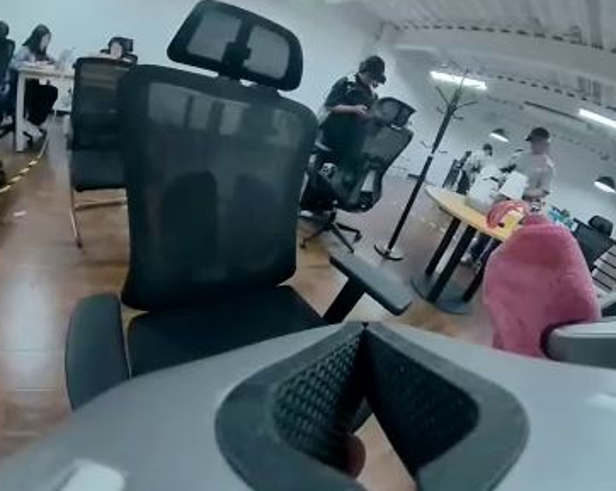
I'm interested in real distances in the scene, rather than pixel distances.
Point [213, 318] and point [502, 276] sit about 2.1 feet from each other.
The depth of point [317, 77] is 12.6 feet.
Along the camera's viewing axis, point [572, 153] is 10.9 feet out.
From the viewpoint of this photo, point [552, 65] is 6.4 feet away.
Point [337, 33] and point [339, 410] sit about 16.7 feet from each other.
Measured from the camera, the farther of point [339, 410] and point [213, 318] is point [213, 318].
